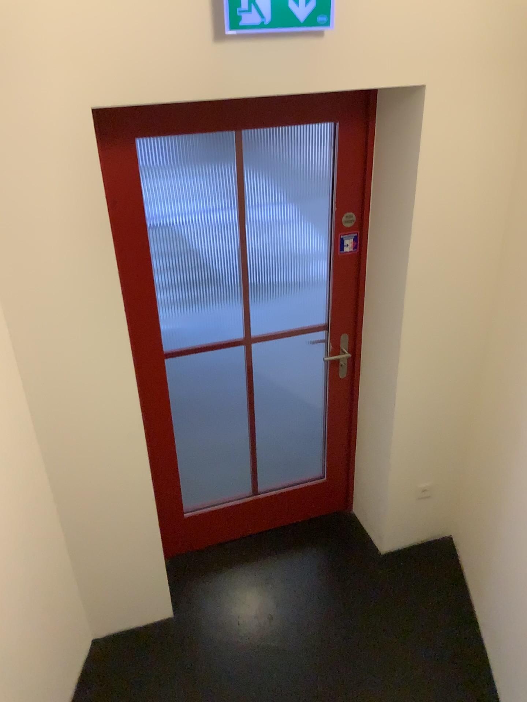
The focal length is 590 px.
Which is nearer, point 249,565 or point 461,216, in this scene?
point 461,216

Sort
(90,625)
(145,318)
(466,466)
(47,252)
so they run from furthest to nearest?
(466,466) → (90,625) → (145,318) → (47,252)

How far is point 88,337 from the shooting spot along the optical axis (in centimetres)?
187

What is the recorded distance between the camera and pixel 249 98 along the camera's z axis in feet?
6.29

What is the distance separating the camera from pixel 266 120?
2043 millimetres

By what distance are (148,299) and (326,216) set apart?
127 centimetres

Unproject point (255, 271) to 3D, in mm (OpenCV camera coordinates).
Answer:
(-48, -489, 3990)

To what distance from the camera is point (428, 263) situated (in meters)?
2.18

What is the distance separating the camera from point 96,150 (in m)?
1.65

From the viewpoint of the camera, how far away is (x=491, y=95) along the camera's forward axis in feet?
6.38

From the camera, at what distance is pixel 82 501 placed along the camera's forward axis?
2170mm

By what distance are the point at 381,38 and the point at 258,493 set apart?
2.13 meters

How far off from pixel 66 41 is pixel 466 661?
8.58 ft

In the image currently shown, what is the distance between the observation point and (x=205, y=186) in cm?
378

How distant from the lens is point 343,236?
95.7 inches

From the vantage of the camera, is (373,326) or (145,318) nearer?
(145,318)

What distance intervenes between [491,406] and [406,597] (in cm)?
98

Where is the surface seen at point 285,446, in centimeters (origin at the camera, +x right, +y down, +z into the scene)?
(14, 64, 365)

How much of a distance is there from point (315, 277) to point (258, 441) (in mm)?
1083

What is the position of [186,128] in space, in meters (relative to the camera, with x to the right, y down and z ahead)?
(-0.25, -0.71, 1.93)

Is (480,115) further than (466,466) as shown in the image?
No

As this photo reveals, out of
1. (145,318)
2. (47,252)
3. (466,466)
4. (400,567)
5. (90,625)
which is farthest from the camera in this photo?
(400,567)

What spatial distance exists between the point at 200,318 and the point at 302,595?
2229 millimetres
